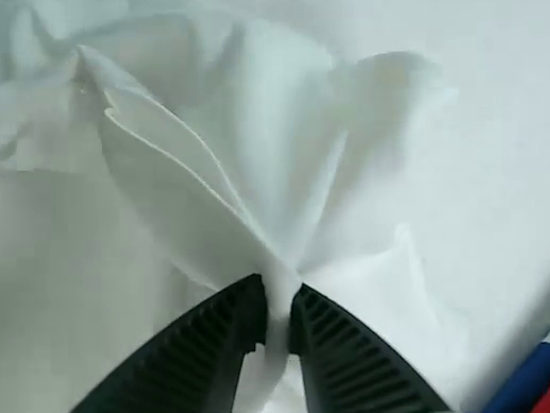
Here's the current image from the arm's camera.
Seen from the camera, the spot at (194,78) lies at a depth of 8.7 in.
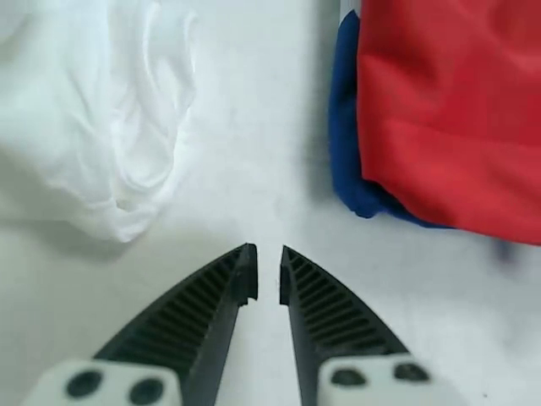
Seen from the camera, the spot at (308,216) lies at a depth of 6.4 in.
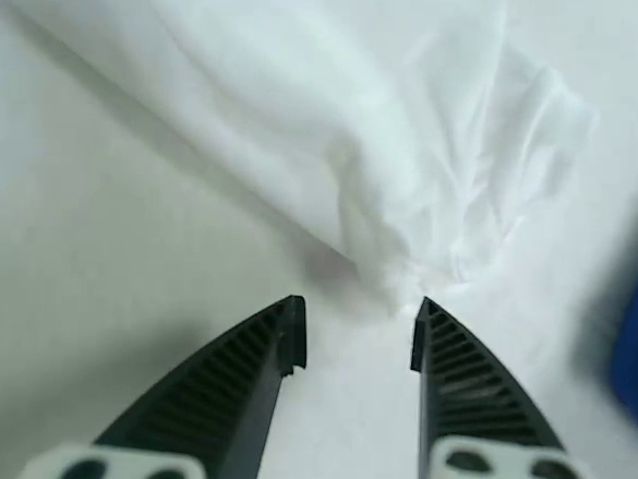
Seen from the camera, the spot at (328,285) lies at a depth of 6.1 in.
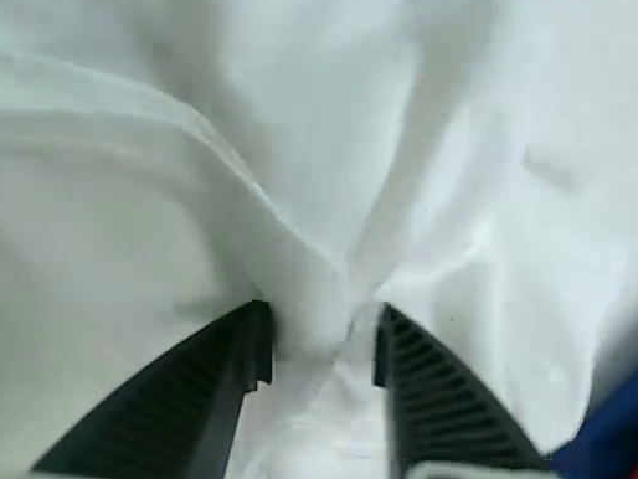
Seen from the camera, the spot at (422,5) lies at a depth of 5.8 in.
